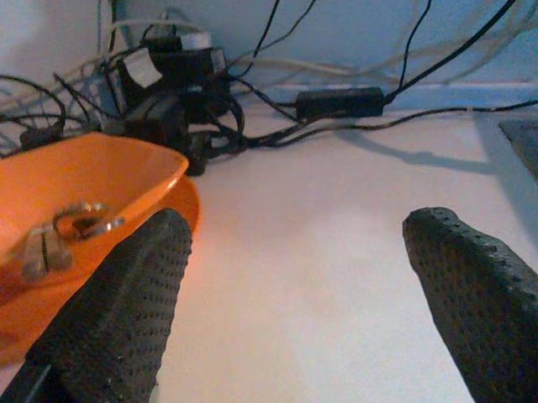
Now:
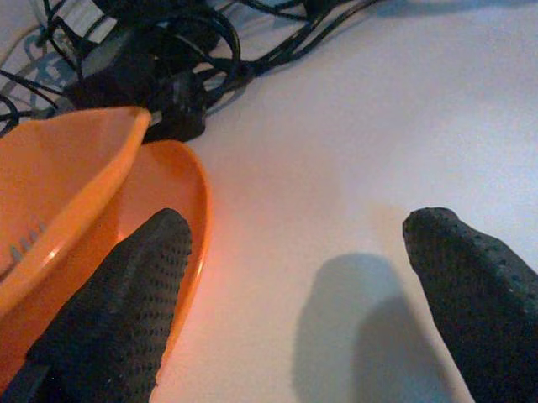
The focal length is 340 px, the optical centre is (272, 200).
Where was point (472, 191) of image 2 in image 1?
[341, 251]
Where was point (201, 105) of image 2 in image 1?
[207, 156]
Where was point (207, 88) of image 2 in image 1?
[213, 144]
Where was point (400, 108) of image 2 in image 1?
[327, 199]
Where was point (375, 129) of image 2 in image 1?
[309, 206]
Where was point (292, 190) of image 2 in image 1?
[251, 226]
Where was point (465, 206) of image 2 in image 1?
[335, 257]
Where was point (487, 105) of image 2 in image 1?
[369, 211]
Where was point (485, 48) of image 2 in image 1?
[384, 180]
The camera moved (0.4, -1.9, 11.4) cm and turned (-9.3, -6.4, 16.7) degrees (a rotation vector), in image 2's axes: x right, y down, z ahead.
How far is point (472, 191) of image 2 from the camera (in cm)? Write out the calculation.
Match in image 1: (341, 251)
Lens distortion: small
With the camera's turn undone = (341, 251) rotated by (9.3, 6.4, -16.7) degrees = (385, 169)
Disparity in x = 385 − 472 = -87 px
Pixels from centre = 385 − 272 = 113 px
Depth = (focal length × move right − pixels from centre × move ahead) / disparity = (340 × 0.4 − 113 × 11.4) / (-87) = (136 − 1288.2) / (-87) = -1152.2 / (-87) = 13.2 cm
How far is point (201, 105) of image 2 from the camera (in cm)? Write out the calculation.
Match in image 1: (207, 156)
Lens distortion: small
With the camera's turn undone = (207, 156) rotated by (9.3, 6.4, -16.7) degrees = (226, 116)
Disparity in x = 226 − 201 = 25 px
Pixels from centre = 226 − 272 = -46 px
Depth = (focal length × move right − pixels from centre × move ahead) / disparity = (340 × 0.4 − (-46) × 11.4) / 25 = (136 − (-524.4)) / 25 = 660.4 / 25 = 26.4 cm
